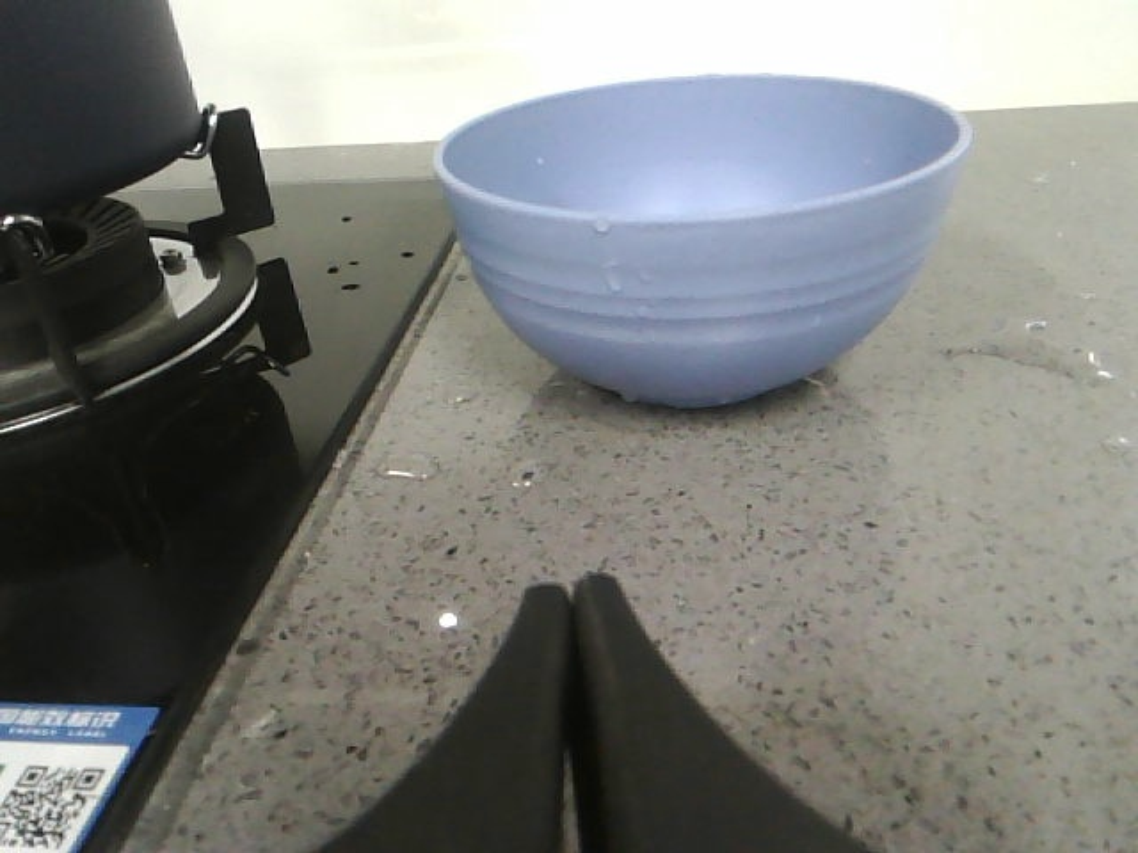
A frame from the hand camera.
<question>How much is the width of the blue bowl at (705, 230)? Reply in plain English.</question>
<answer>I'd estimate 11.8 cm.</answer>
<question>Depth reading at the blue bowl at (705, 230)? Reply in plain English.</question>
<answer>That's 18.8 cm.</answer>
